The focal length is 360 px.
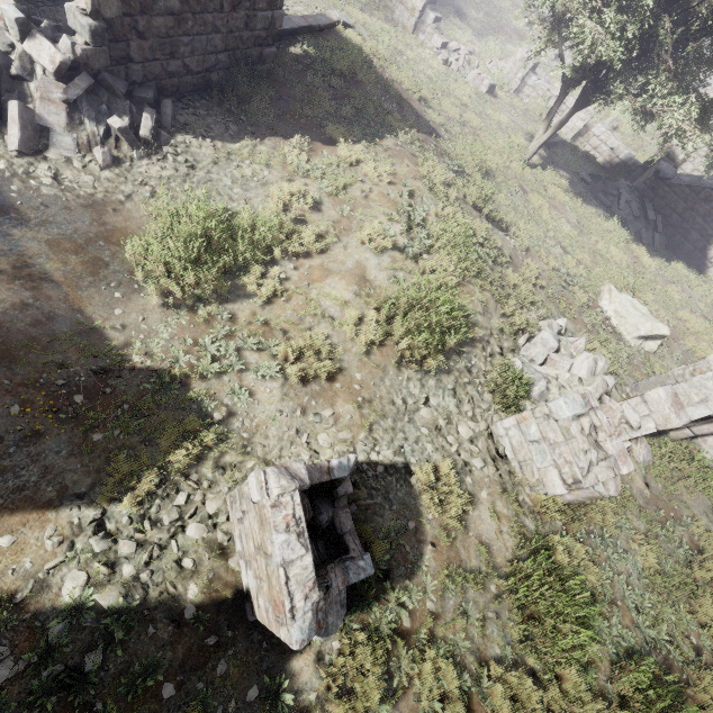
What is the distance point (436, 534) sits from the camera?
16.8 feet

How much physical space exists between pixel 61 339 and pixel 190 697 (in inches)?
176

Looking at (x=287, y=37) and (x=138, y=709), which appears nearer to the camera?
(x=138, y=709)

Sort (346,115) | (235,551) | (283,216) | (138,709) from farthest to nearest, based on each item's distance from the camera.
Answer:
(346,115) > (283,216) > (235,551) > (138,709)

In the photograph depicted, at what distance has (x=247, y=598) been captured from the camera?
3.84 meters

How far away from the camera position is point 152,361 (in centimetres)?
522

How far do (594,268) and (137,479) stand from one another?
1528 centimetres

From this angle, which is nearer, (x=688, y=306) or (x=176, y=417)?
(x=176, y=417)

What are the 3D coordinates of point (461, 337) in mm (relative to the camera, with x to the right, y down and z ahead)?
(1965, -344, 6738)

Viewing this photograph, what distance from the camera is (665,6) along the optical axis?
10.3m

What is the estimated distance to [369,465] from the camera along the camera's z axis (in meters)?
5.36

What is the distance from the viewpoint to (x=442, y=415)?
6.16 metres

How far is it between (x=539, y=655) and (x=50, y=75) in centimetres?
1211

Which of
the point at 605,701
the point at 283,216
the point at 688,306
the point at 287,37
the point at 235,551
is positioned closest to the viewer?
the point at 235,551

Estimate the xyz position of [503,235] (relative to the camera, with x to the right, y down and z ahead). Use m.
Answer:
(4.58, -3.77, 11.26)

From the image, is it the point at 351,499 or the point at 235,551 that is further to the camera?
the point at 351,499

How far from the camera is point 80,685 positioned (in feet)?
10.3

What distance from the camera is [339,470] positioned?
3.96 meters

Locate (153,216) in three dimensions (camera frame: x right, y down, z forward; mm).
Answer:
(-3463, -2385, 6134)

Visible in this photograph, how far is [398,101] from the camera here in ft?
41.0

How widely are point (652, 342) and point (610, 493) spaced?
8409mm

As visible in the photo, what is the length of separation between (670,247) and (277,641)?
934 inches

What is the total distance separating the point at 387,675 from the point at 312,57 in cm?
1529
